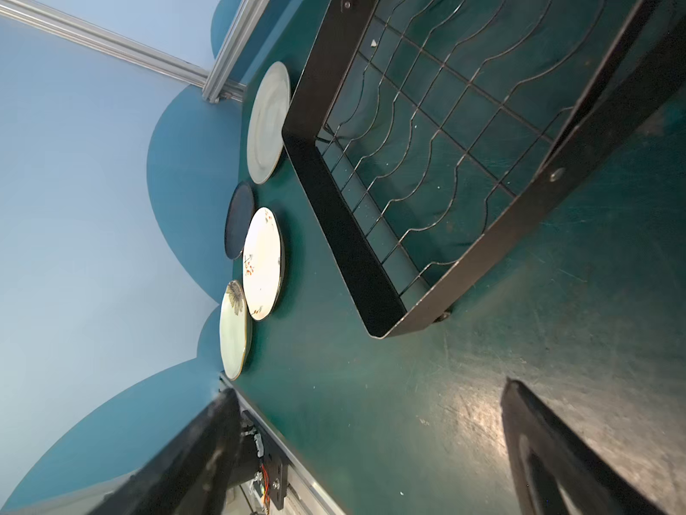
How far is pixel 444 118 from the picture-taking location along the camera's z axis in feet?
0.803

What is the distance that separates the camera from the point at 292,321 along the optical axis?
483mm

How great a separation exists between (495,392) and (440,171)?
17.0 centimetres

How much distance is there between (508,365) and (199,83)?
90.9cm

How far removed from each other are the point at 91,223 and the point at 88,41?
370 mm

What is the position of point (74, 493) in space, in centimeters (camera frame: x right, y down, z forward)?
(-53.8, 44.1, 66.6)

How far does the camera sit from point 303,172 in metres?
0.335

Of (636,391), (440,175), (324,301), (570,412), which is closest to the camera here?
(636,391)

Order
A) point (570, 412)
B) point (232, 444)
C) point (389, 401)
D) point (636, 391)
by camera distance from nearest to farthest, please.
point (232, 444)
point (636, 391)
point (570, 412)
point (389, 401)

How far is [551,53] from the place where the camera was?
0.572 ft

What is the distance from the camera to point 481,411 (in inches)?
8.64

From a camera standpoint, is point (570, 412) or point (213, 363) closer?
point (570, 412)

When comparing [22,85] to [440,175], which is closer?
[440,175]

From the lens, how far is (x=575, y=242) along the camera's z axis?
6.67 inches

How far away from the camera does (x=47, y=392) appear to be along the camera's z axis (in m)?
0.639

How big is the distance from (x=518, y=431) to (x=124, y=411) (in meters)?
0.864

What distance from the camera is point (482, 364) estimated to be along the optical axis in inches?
8.63

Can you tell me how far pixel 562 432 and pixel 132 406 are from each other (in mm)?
874

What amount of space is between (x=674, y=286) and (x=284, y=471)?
505 mm

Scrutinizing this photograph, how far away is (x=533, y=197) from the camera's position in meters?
0.142

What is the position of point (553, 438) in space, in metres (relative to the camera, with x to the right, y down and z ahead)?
(0.049, 0.039, 0.067)

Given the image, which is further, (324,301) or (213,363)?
(213,363)

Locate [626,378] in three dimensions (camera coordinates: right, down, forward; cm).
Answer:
(15.4, 6.1, 15.1)
